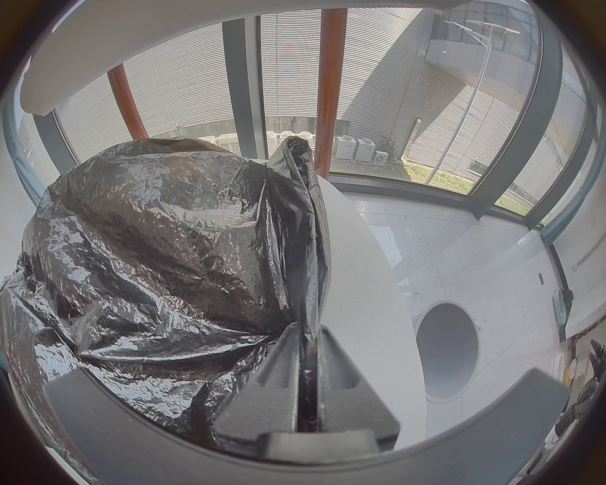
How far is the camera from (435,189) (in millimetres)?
840

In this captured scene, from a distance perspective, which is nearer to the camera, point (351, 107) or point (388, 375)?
point (388, 375)

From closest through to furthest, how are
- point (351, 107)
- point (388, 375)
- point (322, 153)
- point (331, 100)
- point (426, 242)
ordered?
point (388, 375), point (331, 100), point (322, 153), point (351, 107), point (426, 242)

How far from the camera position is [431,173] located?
764 mm

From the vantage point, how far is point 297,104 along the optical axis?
548 mm

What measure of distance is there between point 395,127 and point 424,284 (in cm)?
70.3

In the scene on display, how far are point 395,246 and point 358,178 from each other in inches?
15.64

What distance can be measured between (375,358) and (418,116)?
92.2 centimetres

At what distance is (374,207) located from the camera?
77.5 centimetres

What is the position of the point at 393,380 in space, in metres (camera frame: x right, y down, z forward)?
(0.056, 0.085, 0.074)

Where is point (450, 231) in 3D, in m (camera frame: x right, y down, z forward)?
(0.835, -0.061, 0.734)

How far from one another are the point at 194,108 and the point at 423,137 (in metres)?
1.05

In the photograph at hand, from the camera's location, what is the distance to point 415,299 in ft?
1.73

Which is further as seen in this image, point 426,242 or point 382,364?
point 426,242

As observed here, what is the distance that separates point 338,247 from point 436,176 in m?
1.09

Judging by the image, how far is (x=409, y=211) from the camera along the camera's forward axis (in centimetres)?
78.7

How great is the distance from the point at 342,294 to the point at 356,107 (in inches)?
30.19

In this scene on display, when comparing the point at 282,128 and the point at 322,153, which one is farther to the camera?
the point at 282,128

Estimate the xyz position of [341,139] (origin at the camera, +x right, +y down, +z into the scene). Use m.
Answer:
(0.177, -0.474, 0.668)

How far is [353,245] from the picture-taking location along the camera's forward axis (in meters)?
0.13

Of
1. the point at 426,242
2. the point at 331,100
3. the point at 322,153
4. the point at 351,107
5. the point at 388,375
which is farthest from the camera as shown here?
the point at 426,242

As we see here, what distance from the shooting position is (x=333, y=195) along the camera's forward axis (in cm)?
16.9

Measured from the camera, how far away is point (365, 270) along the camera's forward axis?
0.383ft
